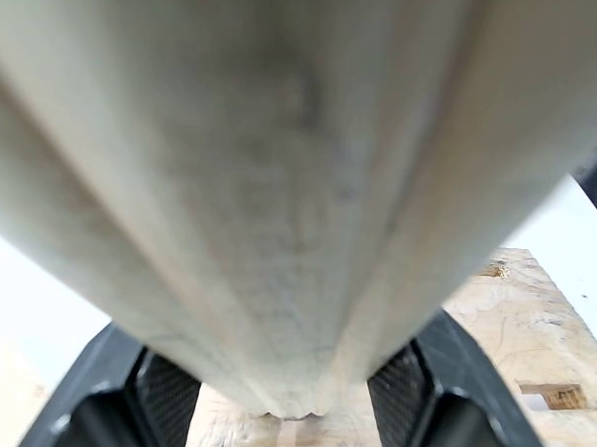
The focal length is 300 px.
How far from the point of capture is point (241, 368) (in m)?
0.065

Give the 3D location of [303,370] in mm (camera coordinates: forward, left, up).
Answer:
(66, -1, -33)

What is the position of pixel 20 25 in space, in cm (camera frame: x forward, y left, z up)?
(2.9, 2.7, 2.0)

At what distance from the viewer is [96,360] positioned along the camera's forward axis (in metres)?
0.056

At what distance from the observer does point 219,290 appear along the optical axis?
4.9 centimetres

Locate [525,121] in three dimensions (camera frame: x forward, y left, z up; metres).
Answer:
(0.035, -0.025, 0.011)

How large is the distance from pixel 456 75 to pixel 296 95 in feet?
0.055

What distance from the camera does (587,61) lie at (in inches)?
1.28

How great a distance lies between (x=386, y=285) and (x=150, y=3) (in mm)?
47

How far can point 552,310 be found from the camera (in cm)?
13.6

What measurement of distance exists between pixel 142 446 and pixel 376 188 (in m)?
0.068

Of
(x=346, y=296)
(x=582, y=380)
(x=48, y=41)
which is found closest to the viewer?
(x=48, y=41)

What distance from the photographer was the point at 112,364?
2.17 inches

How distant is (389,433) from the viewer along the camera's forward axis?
6.5cm

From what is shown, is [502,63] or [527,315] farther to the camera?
[527,315]

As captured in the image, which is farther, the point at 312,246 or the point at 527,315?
the point at 527,315

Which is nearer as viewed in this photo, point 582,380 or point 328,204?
point 328,204

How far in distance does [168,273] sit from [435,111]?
42mm

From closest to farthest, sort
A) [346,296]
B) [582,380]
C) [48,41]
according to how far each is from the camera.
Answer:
1. [48,41]
2. [346,296]
3. [582,380]

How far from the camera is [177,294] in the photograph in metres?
0.049

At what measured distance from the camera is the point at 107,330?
0.201 feet
